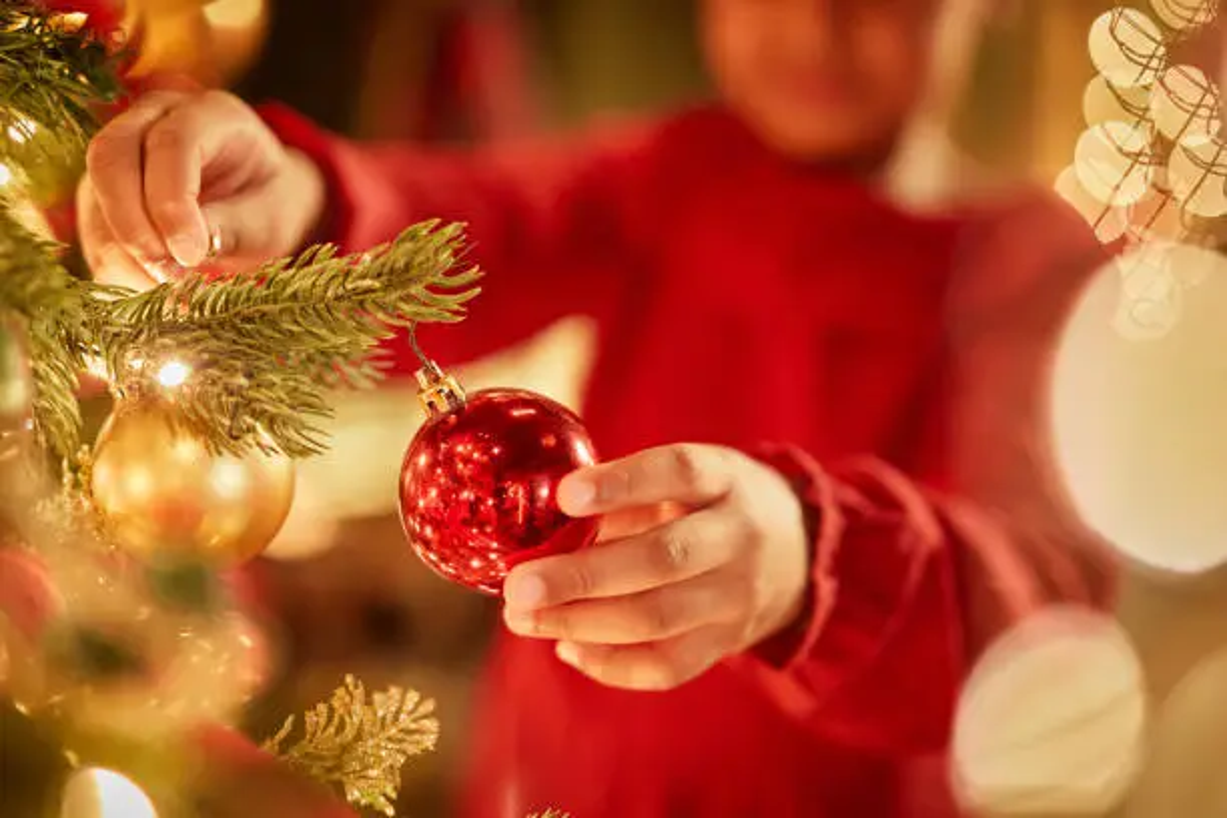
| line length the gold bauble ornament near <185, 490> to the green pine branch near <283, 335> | 5.7 cm |
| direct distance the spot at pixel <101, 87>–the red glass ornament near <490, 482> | 17.2 cm |
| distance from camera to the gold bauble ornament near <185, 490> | 53.2 cm |
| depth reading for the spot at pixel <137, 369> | 53.0 cm |
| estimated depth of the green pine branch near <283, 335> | 52.4 cm |
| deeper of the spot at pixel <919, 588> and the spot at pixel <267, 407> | the spot at pixel <919, 588> |
